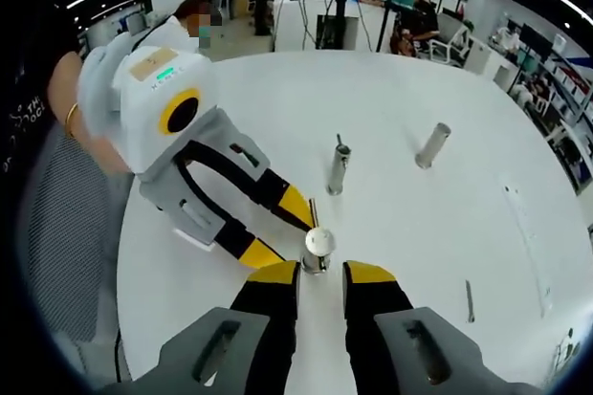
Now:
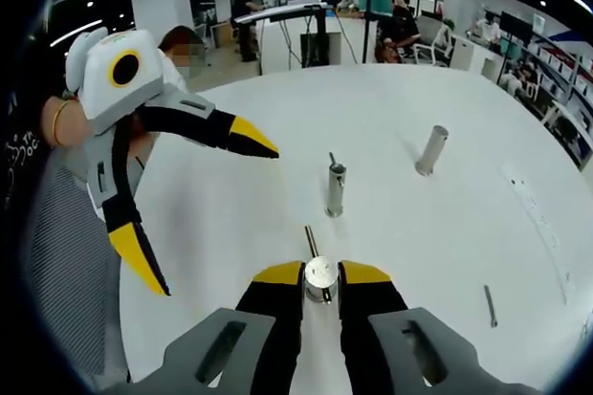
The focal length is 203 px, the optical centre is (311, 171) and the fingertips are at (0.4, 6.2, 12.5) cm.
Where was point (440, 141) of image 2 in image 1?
[441, 138]
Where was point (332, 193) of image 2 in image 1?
[335, 172]
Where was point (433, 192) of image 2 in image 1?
[429, 186]
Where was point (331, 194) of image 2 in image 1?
[334, 173]
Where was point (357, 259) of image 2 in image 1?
[355, 245]
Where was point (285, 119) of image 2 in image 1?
[296, 97]
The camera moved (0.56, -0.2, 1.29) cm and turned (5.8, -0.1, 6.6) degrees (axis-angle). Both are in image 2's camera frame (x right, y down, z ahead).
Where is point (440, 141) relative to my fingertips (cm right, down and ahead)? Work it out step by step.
Match in image 1: (441, 138)
Lens distortion: too large to triangulate
Depth by eye ≈ 19.2 cm
Right of the camera ≈ 14.3 cm
Down from the camera ≈ -3.4 cm
Offset = (right, down, depth) - fingertips = (14.3, -3.4, 19.2) - (0.4, 6.2, 12.5) = (13.9, -9.6, 6.7) cm
Between the fingers? no
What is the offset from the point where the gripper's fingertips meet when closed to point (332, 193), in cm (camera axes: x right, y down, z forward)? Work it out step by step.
Match in image 1: (335, 172)
Lens distortion: small
Without the rotation = (335, 172) rotated by (-5.8, 0.1, -6.6) degrees = (337, 190)
Disparity in x = 337 - 332 = 5 px, too small to triangulate
Depth by eye ≈ 17.5 cm
Right of the camera = (x - centre x) · depth / focal length = (332 - 311) · 17.5 / 203 = 1.8 cm
Down from the camera = (y - centre y) · depth / focal length = (193 - 171) · 17.5 / 203 = 1.9 cm
Offset = (right, down, depth) - fingertips = (1.8, 1.9, 17.5) - (0.4, 6.2, 12.5) = (1.4, -4.3, 5.0) cm
Between the fingers? no
